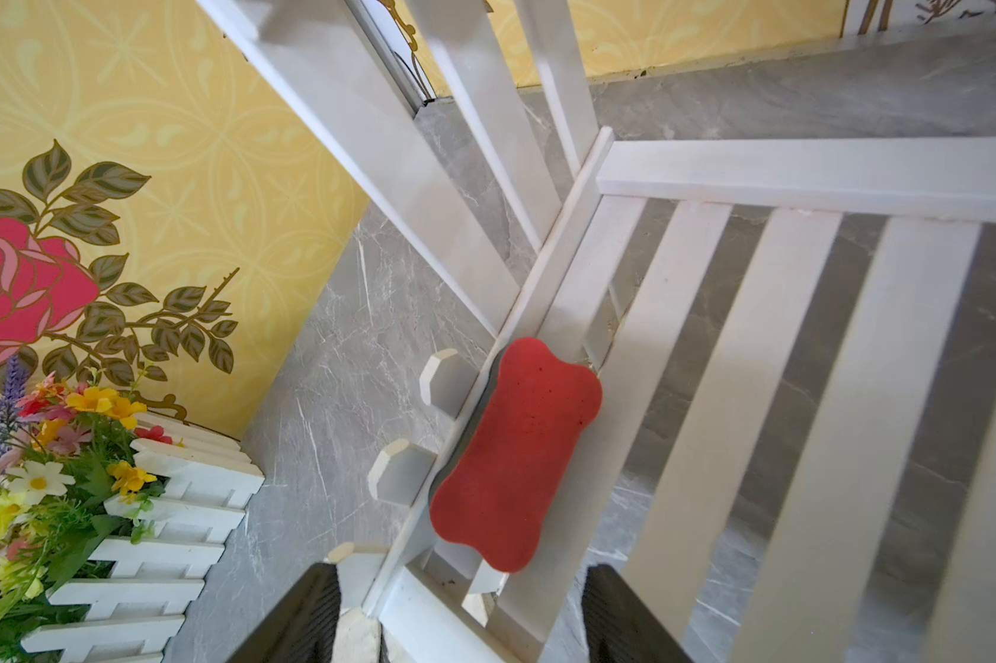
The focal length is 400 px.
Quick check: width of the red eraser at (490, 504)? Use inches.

Best guess: 1.3 inches.

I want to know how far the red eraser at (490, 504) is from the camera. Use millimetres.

134 millimetres or so.

